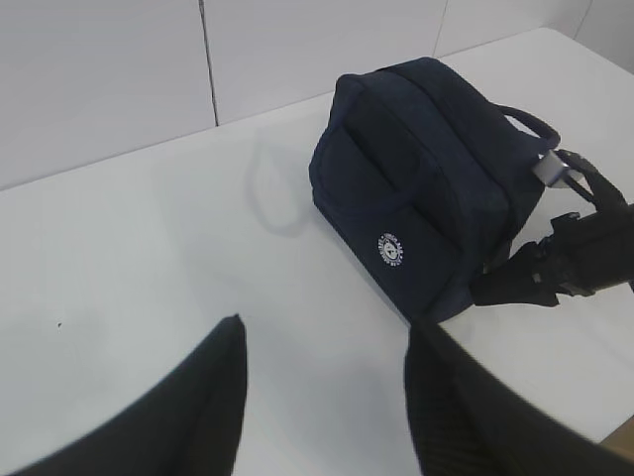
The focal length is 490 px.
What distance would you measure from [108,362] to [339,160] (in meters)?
0.295

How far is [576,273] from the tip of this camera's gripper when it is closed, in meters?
0.315

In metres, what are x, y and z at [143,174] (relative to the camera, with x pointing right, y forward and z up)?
(-0.224, 0.629, 0.061)

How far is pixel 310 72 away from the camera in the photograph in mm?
726

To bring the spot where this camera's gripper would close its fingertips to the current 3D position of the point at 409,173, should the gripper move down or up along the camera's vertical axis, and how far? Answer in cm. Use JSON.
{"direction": "up", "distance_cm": 7.7}

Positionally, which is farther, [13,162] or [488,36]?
[488,36]

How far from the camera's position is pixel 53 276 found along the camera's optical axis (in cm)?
51.9

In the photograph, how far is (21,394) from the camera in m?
0.436

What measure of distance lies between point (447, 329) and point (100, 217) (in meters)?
0.412

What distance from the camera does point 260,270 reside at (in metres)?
0.540

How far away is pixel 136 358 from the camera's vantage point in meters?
0.464

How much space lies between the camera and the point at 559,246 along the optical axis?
37.8 centimetres

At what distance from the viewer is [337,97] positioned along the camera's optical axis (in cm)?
48.9

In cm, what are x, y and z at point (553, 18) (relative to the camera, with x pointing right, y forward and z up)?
(45.6, 95.1, 39.3)

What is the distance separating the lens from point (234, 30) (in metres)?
0.610

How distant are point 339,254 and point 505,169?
223mm

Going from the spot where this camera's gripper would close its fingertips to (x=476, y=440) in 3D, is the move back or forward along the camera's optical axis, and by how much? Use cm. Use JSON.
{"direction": "back", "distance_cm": 4.7}

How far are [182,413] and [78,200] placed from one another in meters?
0.582

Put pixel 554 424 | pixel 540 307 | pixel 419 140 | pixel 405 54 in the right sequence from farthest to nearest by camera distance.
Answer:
pixel 405 54, pixel 540 307, pixel 419 140, pixel 554 424

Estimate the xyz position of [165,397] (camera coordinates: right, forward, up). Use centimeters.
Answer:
(-2.5, 8.2, -2.9)

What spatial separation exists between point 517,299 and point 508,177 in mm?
107

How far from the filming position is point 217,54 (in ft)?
2.030

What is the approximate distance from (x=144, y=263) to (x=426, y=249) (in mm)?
308

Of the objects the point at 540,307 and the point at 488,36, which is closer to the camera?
the point at 540,307

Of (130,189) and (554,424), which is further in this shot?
(130,189)

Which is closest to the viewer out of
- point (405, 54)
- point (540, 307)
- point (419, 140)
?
point (419, 140)

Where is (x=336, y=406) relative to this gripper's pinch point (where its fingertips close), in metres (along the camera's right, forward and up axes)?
(0.015, 0.326, -0.132)
